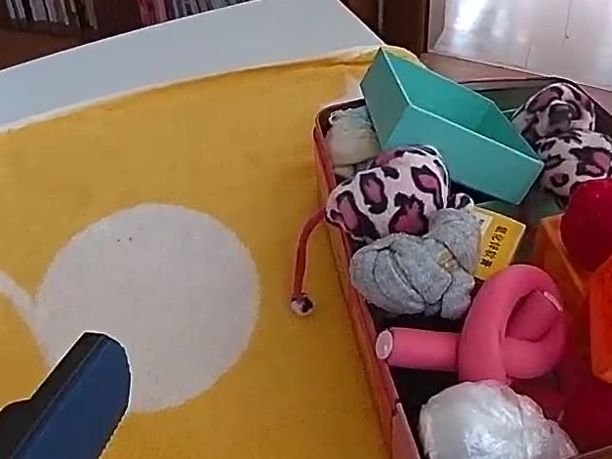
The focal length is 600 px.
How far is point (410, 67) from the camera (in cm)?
35.9
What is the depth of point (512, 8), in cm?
228.0
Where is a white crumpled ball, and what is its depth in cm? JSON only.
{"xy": [488, 435], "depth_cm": 18.2}
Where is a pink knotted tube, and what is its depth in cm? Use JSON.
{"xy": [509, 337], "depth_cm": 23.0}
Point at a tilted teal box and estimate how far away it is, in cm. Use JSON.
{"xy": [444, 131], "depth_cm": 28.8}
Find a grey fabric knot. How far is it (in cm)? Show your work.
Position in the image: (416, 272)
Edge pixels: (349, 264), (479, 264)
Span in the image = 479 − 349 = 130 px
Actual span ≈ 5.1 cm
Depth = focal length × actual span / span in the image = 600 × 5.1 / 130 = 23.5 cm
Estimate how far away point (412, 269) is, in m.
0.220
